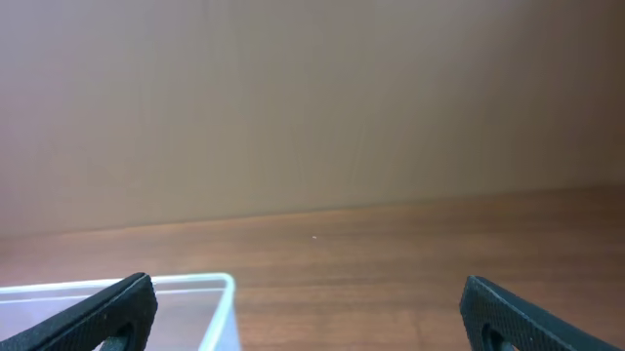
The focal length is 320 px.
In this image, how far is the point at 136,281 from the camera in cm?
8.5

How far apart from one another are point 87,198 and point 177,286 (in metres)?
0.530

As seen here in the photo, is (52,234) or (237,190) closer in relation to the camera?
(237,190)

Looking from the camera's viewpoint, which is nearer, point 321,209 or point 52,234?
point 321,209

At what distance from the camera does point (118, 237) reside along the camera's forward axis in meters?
0.659

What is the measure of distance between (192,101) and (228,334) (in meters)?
0.448

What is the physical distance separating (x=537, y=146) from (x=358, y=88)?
34.7 centimetres

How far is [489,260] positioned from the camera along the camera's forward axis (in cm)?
42.5

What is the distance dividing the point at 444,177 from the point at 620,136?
0.997 ft

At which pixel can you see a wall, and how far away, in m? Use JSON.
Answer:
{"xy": [312, 97], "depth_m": 0.578}

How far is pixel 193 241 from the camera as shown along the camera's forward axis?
597 millimetres

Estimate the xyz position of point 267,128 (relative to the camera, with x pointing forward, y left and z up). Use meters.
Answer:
(0.607, 0.081, 0.088)

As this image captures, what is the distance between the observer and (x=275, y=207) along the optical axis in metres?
0.667

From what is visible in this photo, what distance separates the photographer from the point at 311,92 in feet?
1.886

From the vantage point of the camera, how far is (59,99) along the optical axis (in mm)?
621

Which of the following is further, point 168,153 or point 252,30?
point 168,153

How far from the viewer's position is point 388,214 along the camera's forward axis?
23.31 inches

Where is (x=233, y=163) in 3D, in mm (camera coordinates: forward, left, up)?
(640, 153, 22)
